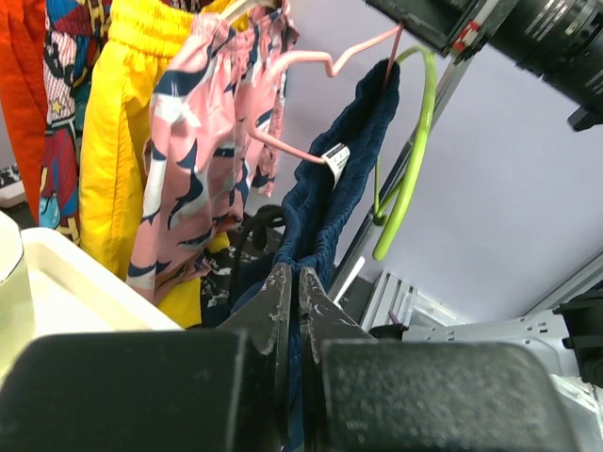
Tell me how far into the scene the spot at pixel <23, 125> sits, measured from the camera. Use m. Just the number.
0.429
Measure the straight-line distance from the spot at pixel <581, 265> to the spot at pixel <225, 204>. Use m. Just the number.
0.643
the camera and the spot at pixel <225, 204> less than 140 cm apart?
yes
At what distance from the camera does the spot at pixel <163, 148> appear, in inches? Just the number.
13.3
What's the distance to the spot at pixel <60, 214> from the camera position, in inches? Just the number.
15.4
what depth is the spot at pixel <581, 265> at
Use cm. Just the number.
66.0
